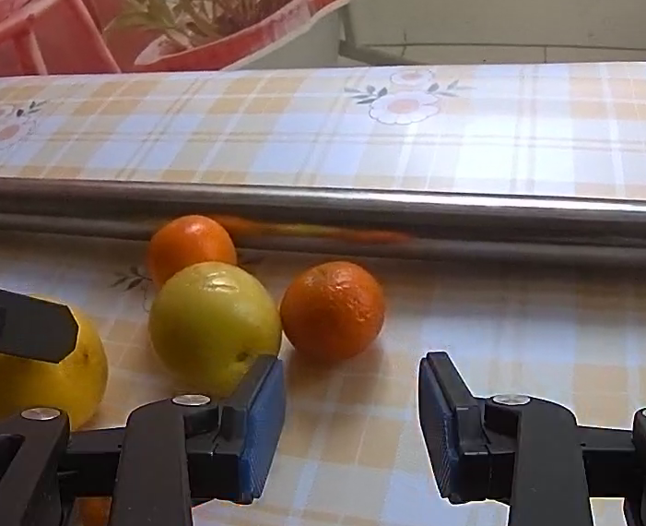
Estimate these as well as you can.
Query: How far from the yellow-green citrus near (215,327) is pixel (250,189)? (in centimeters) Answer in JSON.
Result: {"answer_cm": 8.1}
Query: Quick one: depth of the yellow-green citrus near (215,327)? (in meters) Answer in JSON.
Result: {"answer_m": 0.226}
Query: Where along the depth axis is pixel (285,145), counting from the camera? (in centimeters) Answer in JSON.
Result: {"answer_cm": 36.0}
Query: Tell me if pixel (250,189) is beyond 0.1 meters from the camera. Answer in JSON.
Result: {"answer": true}
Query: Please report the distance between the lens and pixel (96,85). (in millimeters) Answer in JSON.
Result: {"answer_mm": 462}
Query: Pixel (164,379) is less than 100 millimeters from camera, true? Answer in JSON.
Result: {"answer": false}
